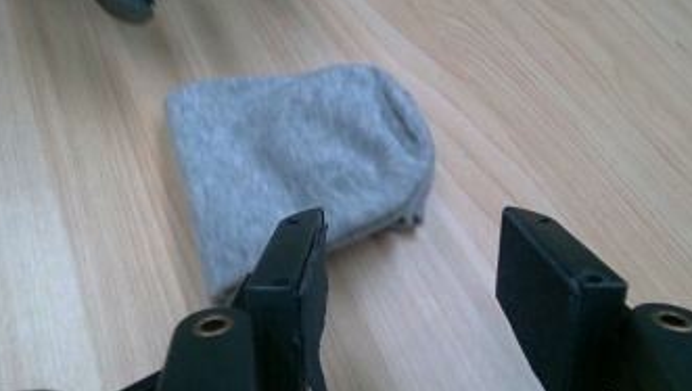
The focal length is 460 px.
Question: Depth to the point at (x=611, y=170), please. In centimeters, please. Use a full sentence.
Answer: Looking through the camera, the point at (x=611, y=170) is about 20.2 centimetres away.

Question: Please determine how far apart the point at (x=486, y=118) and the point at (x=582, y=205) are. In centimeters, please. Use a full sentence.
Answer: The 3D distance between the point at (x=486, y=118) and the point at (x=582, y=205) comes to 5.8 centimetres.

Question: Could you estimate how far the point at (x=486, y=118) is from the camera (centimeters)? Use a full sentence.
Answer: Judging by eye, the point at (x=486, y=118) is 20.8 centimetres from the camera.

